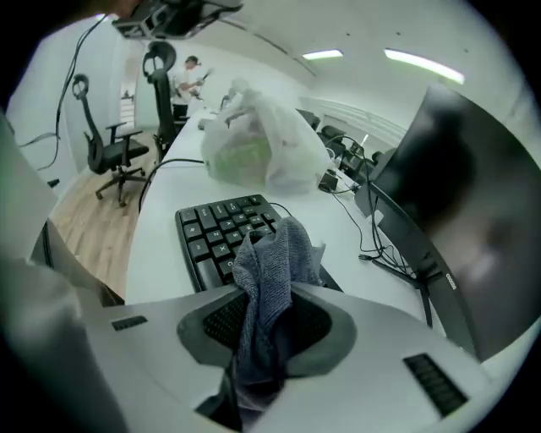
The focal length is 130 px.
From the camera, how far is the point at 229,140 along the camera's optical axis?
19.7 centimetres

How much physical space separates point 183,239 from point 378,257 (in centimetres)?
37.1

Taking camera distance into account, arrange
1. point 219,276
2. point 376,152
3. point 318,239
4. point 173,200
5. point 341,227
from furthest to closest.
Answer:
point 376,152 > point 341,227 > point 318,239 > point 173,200 > point 219,276

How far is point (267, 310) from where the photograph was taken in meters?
0.080

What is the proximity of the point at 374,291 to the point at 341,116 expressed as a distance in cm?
430.2

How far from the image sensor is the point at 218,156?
0.691 feet

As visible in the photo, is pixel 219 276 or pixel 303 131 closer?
pixel 219 276

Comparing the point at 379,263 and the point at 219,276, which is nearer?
the point at 219,276

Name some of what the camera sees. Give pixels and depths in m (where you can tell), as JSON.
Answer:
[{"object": "dark monitor", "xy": [473, 211]}, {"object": "bunched blue-grey cloth", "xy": [275, 262], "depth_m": 0.097}]

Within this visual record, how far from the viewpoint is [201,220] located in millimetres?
138

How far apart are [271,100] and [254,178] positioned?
0.151 metres

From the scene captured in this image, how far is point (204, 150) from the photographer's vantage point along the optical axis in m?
0.212

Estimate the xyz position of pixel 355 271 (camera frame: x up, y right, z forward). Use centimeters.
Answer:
(-9.4, 14.9, 18.9)

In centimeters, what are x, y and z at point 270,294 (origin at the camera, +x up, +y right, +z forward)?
(-5.6, 0.0, 8.6)

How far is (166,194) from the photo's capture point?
0.561 feet

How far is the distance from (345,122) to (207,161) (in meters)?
4.376

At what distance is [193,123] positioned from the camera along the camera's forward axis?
0.594 metres

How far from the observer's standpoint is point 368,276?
0.623ft
